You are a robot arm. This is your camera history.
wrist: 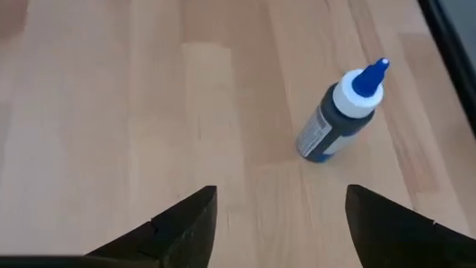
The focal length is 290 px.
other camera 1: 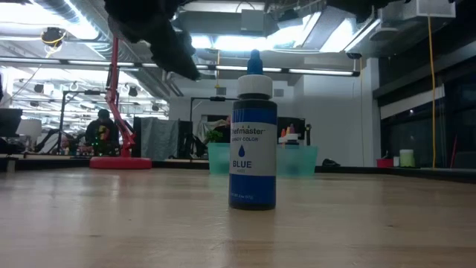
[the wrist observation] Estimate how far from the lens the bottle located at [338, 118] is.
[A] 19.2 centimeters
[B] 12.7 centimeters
A

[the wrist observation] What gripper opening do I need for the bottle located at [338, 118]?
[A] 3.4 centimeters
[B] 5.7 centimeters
A

